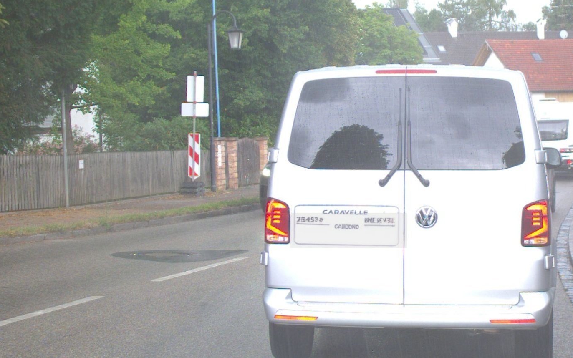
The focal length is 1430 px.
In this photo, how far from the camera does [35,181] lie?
2561cm

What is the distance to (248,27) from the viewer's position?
4159 cm

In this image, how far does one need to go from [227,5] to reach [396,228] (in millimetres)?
31843

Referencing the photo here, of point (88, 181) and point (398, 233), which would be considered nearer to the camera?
point (398, 233)

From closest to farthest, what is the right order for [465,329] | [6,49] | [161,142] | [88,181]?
[465,329] → [6,49] → [88,181] → [161,142]

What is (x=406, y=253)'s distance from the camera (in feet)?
28.0

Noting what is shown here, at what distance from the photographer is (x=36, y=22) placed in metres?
24.6

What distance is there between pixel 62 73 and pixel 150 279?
11667 millimetres

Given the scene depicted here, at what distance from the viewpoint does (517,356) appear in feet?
27.5

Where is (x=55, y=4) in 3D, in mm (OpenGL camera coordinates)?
(-3974, 2992, -24687)

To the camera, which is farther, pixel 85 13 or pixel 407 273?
pixel 85 13

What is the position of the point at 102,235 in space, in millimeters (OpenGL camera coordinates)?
(-2726, -827, -21308)

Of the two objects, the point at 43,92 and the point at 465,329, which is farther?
the point at 43,92

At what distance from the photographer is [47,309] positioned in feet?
41.1

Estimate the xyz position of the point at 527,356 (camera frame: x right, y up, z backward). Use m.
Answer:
(1.42, -1.04, -8.39)

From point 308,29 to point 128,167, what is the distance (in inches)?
555

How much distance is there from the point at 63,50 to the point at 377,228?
17677mm

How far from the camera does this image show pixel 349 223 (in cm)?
863

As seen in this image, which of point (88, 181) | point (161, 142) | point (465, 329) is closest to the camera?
point (465, 329)

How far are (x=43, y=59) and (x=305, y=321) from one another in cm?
1724

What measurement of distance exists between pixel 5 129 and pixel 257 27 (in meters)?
17.8

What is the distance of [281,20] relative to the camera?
42.8 metres

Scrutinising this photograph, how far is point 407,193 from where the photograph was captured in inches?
336
